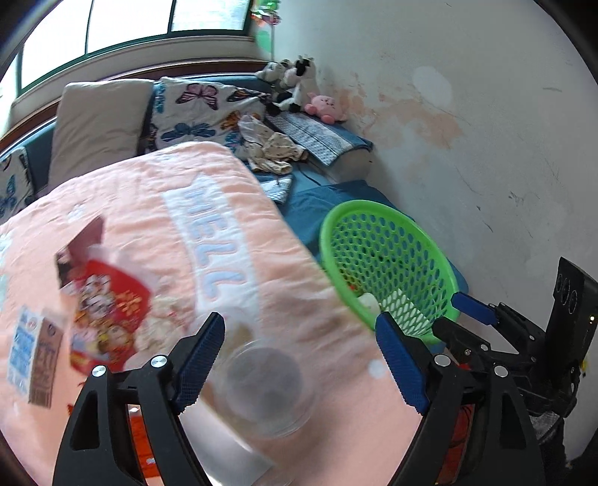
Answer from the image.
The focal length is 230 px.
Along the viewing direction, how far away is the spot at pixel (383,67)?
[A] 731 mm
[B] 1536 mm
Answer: A
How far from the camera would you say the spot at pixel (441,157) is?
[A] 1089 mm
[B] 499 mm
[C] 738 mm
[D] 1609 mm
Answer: C
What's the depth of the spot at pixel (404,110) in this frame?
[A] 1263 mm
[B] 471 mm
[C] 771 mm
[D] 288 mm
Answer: C
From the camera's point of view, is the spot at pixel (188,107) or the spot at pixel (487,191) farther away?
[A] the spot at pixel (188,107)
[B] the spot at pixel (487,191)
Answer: A
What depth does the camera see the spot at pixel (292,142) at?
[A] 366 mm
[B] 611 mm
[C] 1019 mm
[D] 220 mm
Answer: C
